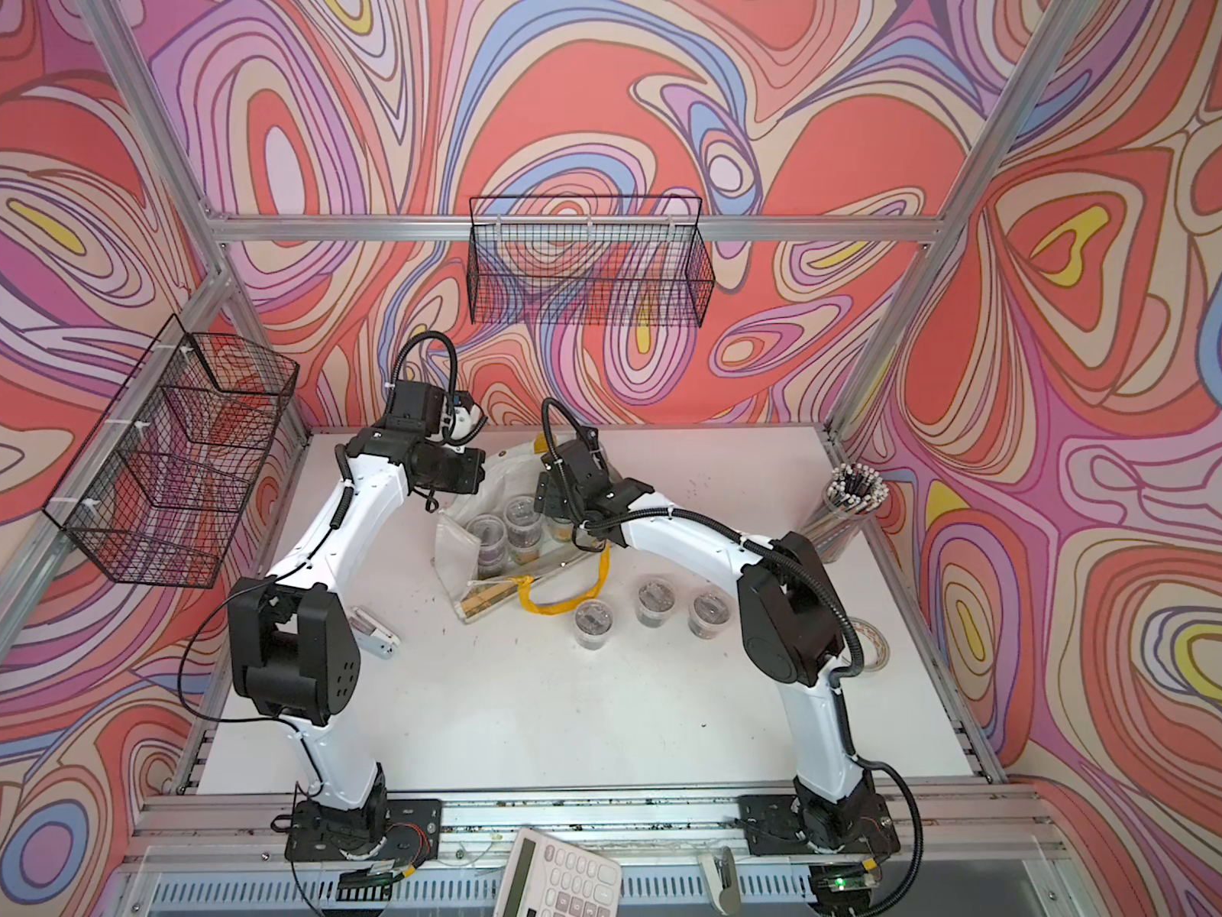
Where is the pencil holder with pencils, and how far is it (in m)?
(852, 489), 0.922 m
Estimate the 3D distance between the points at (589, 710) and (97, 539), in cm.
67.6
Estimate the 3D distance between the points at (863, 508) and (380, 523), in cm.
74.1
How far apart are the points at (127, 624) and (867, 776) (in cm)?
94.7
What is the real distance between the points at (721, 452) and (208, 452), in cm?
98.7
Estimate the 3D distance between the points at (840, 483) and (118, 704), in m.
1.083
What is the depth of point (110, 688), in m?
0.719
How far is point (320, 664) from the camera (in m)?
0.472
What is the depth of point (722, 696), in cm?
86.5
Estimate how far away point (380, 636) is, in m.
0.898
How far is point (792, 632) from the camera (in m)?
0.537
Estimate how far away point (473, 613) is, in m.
0.946
